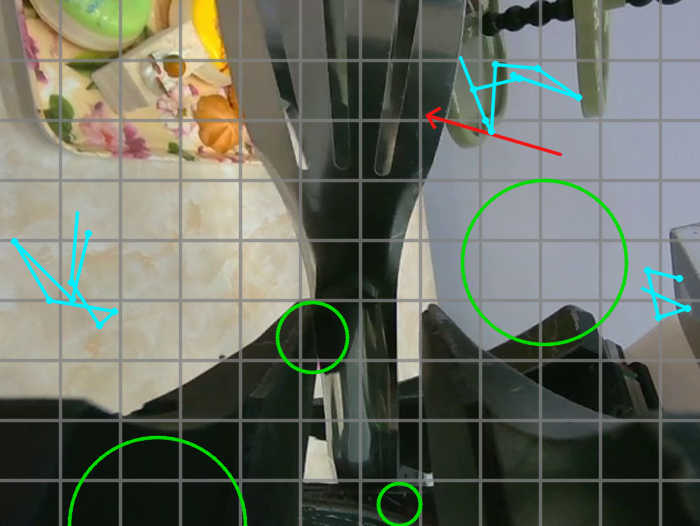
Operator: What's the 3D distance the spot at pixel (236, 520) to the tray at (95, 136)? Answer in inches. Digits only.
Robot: 11.4
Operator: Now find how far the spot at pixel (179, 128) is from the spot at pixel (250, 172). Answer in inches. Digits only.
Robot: 3.0
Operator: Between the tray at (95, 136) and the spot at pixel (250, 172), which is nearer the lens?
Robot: tray at (95, 136)
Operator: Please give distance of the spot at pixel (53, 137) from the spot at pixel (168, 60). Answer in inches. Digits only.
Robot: 3.1
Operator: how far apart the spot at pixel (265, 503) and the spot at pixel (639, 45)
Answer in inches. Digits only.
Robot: 28.7
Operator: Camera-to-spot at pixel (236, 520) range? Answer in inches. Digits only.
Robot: 2.6
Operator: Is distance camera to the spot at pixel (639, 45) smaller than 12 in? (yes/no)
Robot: No
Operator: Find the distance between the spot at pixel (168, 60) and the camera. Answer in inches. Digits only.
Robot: 11.6
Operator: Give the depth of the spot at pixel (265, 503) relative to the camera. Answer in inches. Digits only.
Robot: 3.0
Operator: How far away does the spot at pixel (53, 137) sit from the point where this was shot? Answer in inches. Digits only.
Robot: 10.3
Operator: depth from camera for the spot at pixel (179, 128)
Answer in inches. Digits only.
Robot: 13.8
